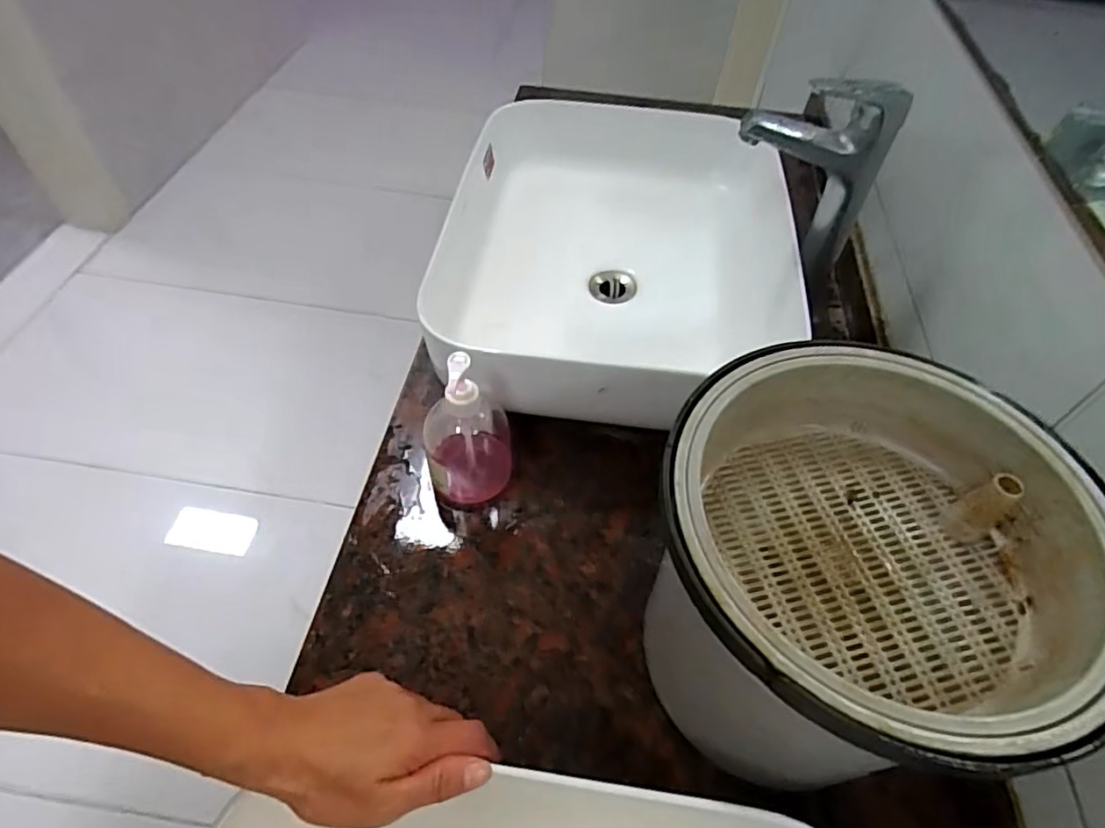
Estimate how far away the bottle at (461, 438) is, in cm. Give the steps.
Edge pixels: (451, 353), (489, 502)
Physical size ≈ 14.8 cm
Size in pixels = √((489 - 451)² + (502 - 353)²) = 154 px
Focal length ≈ 630 px
Depth = focal length × physical size / size in pixels = 630 × 14.8 / 154 = 60.5 cm
